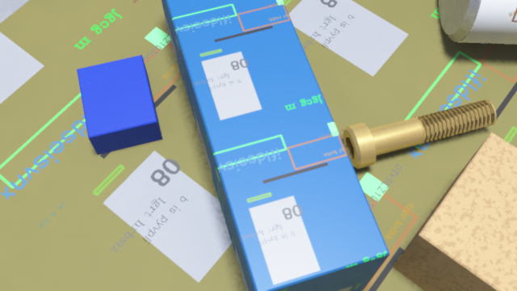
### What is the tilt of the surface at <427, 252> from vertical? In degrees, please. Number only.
0

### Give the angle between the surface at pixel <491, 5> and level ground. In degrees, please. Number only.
62

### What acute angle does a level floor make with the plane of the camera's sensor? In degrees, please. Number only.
27

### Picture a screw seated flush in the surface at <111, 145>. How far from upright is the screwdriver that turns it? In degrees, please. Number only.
90

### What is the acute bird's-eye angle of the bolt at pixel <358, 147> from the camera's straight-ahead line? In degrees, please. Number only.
73

